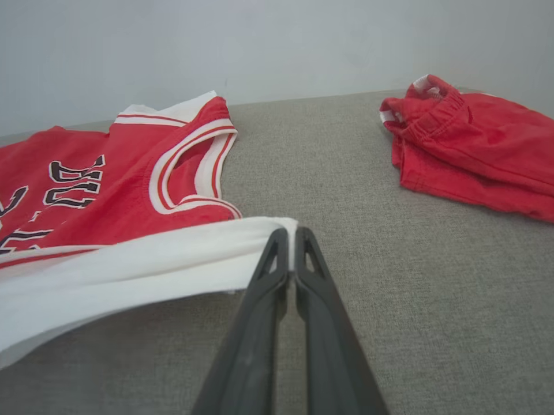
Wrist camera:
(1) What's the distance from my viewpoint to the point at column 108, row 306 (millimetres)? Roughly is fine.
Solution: 127
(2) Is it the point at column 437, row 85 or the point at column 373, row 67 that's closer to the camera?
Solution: point at column 437, row 85
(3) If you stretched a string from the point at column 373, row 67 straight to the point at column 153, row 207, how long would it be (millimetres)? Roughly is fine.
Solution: 514
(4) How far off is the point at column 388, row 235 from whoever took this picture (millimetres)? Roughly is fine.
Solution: 190
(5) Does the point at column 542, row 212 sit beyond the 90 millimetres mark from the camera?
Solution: Yes
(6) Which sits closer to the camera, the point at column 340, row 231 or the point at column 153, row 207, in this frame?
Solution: point at column 340, row 231
